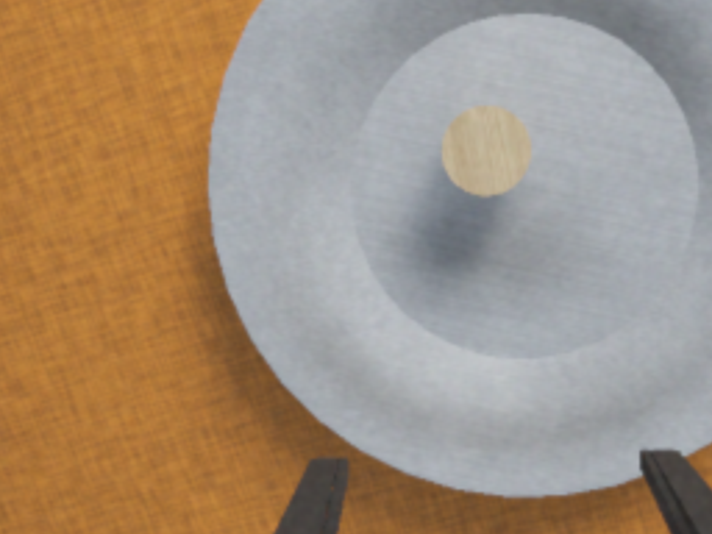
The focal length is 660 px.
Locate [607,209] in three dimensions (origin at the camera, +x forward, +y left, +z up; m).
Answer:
(0.218, -0.087, 0.020)

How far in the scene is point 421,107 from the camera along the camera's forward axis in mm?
222

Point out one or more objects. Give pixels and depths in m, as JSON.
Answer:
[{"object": "plate", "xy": [616, 212], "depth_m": 0.217}, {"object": "cylinder", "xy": [485, 151], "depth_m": 0.201}]

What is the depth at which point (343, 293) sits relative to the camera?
0.236 m

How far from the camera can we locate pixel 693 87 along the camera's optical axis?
202 millimetres

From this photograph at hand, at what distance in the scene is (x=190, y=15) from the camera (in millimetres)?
234

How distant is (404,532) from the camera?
261 mm

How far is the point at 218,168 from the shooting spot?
0.224 meters

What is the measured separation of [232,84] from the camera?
0.218 m

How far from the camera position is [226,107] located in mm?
219
